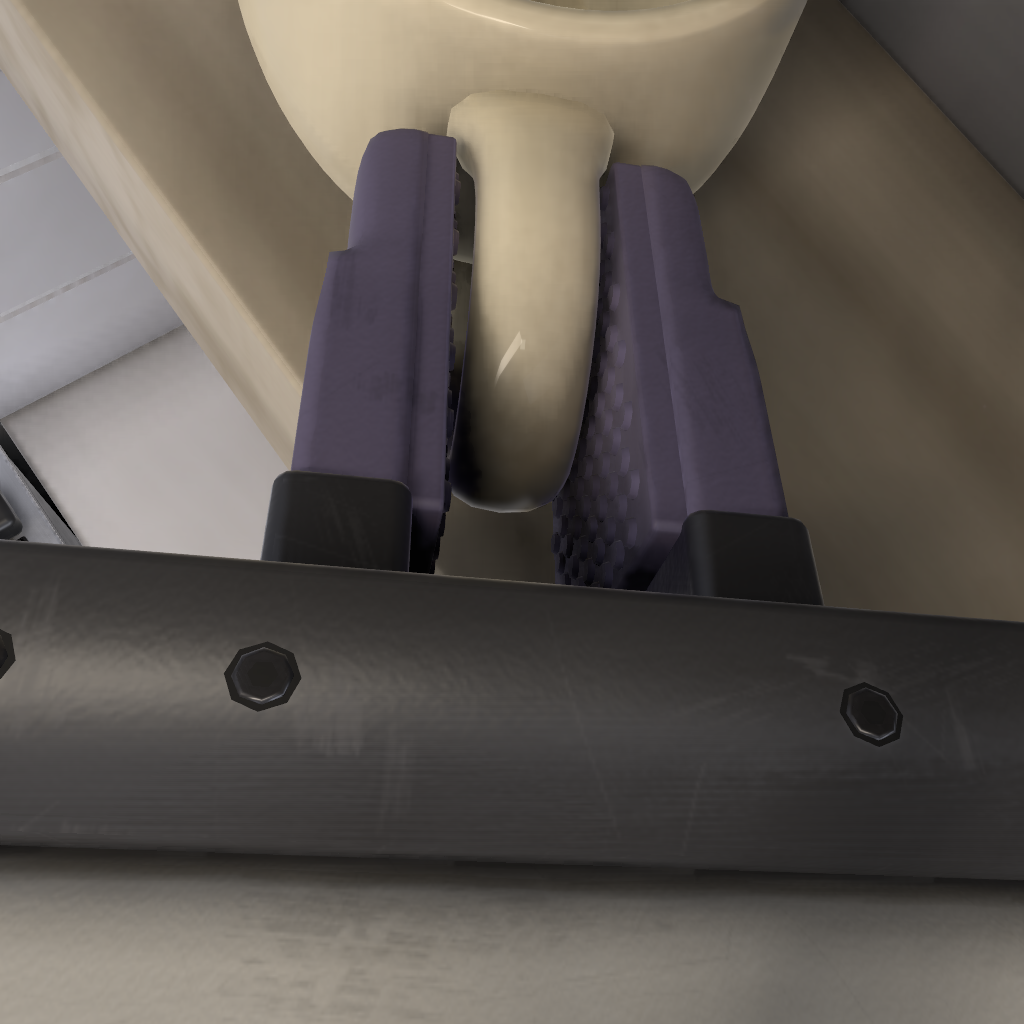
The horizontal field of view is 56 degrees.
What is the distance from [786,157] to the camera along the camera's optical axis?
0.215 m

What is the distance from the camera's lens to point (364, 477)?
80 millimetres

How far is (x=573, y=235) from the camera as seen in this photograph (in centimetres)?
10.0

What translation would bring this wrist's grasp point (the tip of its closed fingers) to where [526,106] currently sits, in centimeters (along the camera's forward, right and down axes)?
(-1.8, 0.2, -1.4)

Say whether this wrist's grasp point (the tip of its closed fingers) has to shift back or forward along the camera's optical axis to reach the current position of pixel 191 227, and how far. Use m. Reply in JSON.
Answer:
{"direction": "forward", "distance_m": 0.056}

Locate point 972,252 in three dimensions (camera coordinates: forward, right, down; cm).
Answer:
(21.5, 10.4, -5.8)

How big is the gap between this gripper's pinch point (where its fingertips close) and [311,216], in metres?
0.077

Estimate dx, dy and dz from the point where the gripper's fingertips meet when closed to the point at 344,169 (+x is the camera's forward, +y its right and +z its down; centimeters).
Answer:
(0.6, -2.3, -1.5)

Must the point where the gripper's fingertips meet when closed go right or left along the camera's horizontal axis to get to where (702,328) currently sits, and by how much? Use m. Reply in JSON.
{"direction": "right", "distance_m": 0.020}

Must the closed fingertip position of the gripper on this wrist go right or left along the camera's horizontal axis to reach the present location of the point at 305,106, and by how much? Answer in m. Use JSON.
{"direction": "left", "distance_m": 0.028}

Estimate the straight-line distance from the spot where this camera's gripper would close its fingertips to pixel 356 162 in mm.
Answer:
25

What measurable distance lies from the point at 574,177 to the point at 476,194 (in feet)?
0.036

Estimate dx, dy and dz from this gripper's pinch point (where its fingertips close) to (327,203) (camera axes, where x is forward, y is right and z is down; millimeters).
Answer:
(63, -36, -29)

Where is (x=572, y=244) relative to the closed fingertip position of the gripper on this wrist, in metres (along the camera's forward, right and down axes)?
(-0.027, 0.007, 0.004)

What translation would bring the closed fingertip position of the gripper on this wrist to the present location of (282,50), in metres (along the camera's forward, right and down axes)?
(0.000, -0.030, -0.029)

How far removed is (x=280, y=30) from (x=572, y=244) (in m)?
0.057

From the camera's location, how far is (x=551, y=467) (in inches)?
4.12

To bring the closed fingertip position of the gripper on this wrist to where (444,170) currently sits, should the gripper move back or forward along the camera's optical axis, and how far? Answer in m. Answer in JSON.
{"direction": "back", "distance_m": 0.021}

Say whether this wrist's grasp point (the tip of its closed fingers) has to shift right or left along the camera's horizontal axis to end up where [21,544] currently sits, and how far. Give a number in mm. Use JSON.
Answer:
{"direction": "left", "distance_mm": 33}

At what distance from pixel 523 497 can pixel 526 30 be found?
51 millimetres
